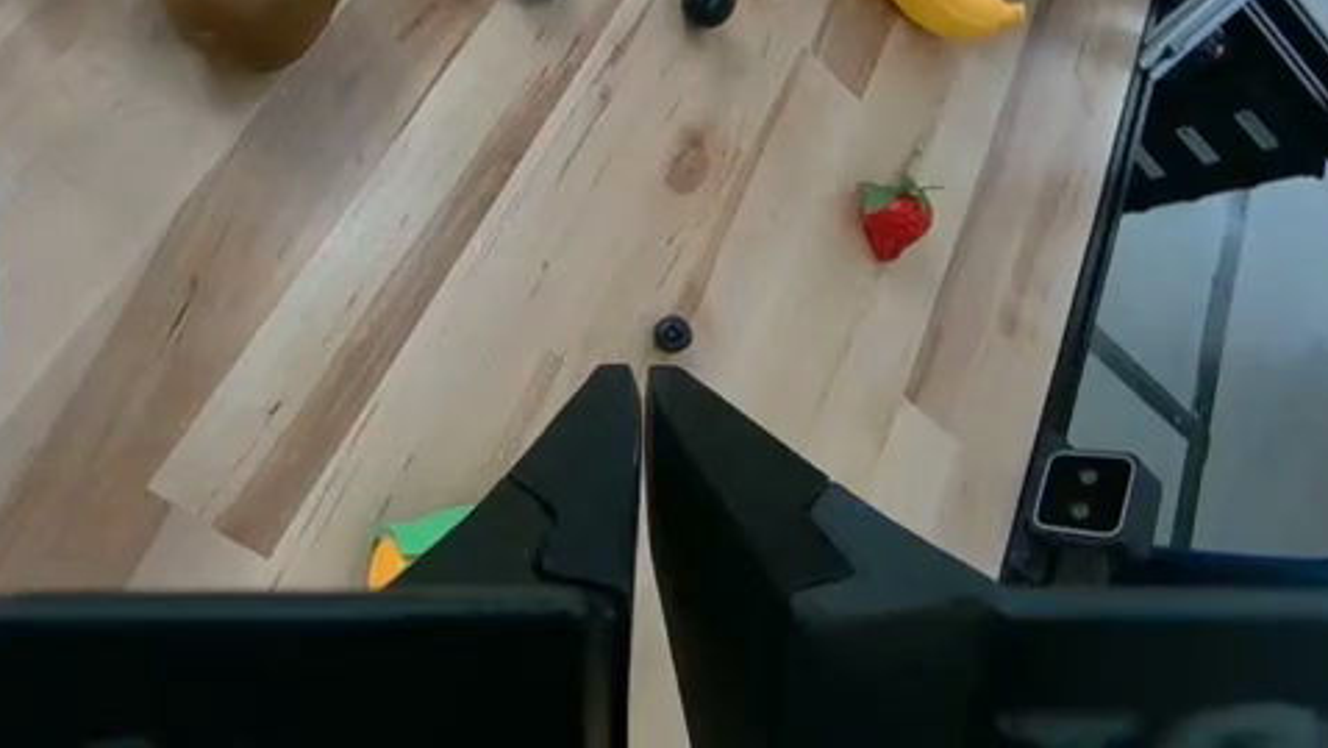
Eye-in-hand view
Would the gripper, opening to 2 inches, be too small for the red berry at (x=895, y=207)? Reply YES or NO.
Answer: NO.
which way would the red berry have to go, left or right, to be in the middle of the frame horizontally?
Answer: Left.
